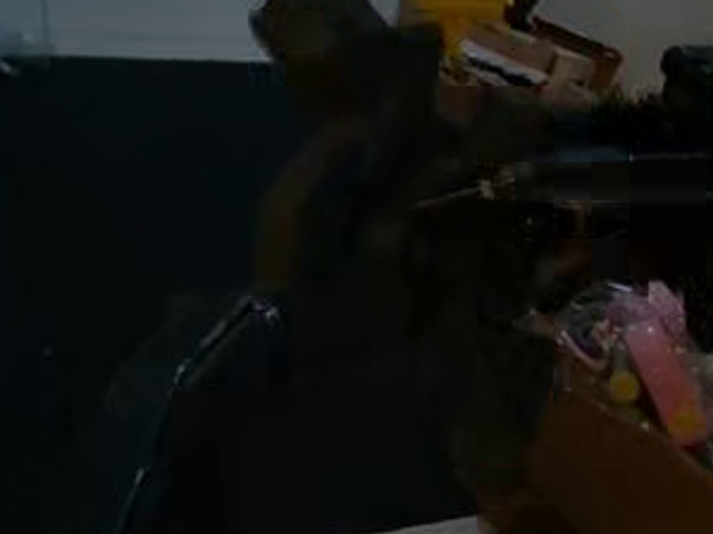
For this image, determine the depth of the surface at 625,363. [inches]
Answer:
36 inches.
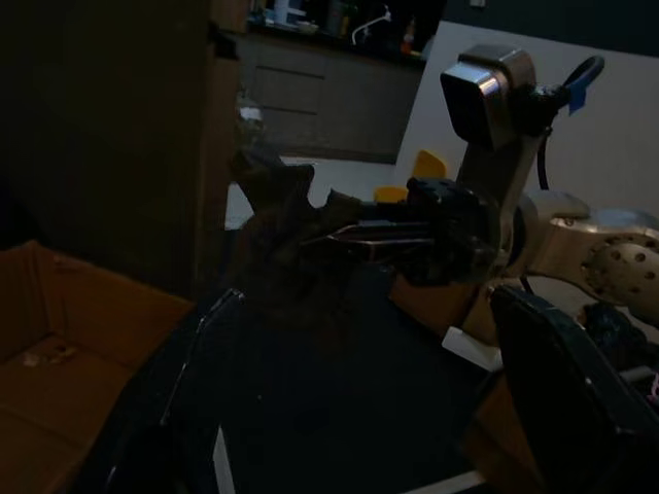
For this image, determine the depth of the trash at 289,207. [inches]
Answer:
9 inches.
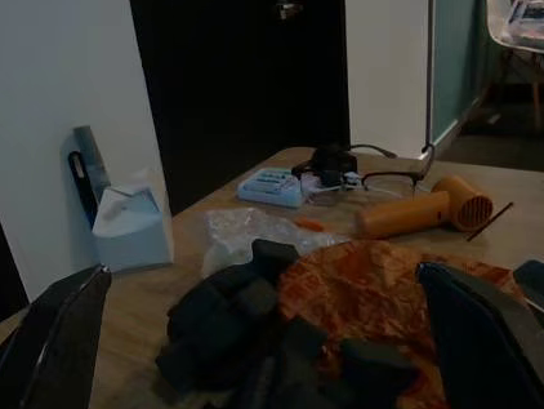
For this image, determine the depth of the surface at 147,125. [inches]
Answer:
37 inches.
